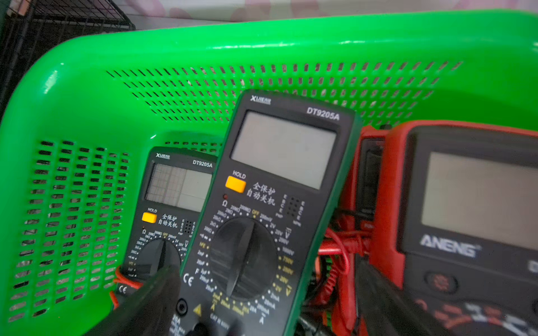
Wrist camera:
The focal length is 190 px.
(1) I need to line up with the red meter seen at (466,203). How far sideways? (in centimetres) Round it.
Solution: 9 centimetres right
(2) how far left right up down to get on the multimeter seen at (271,203)
(in centimetres) Round it.
Solution: 0 centimetres right and 2 centimetres up
(3) To point my fingers straight at the red meter seen at (466,203), up or down in my image?
Solution: up
(4) How far must the end effector move forward until its tips are level with the red meter seen at (466,203)? (in centimetres) Round it.
Solution: 1 centimetre
(5) how far do the fingers have to go forward to get to the multimeter seen at (271,203)
(in centimetres) Round it.
Solution: 3 centimetres
